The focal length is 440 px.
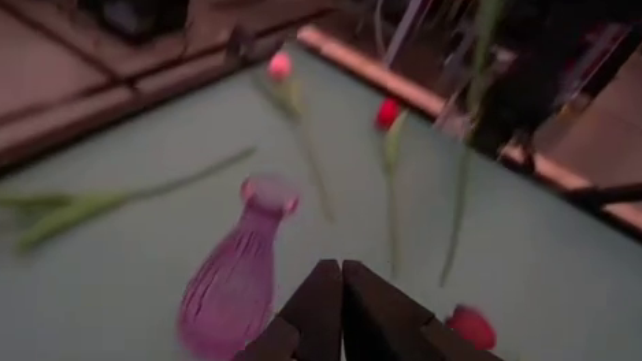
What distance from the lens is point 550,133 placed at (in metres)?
3.333

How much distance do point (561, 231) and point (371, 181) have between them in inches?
11.32

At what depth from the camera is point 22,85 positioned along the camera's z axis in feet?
5.788

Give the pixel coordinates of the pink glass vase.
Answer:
[234, 278]

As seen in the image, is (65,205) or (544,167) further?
(544,167)

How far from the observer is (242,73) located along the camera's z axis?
668 mm

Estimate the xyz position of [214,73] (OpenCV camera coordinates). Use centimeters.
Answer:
(-15.1, -15.1, 62.6)

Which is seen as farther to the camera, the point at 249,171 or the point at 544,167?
the point at 544,167

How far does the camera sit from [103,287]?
0.331 m

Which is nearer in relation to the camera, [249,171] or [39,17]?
[249,171]

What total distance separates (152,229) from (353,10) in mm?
3663

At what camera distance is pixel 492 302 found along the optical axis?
0.471 m

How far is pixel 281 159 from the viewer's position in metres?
0.538

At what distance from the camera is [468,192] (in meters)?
0.627

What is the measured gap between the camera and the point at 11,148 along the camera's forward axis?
15.23 inches

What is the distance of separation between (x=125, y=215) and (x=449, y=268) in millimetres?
339

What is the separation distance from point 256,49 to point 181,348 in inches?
19.98

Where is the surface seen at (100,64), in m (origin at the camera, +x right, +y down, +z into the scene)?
(-1.040, -0.545, 2.071)
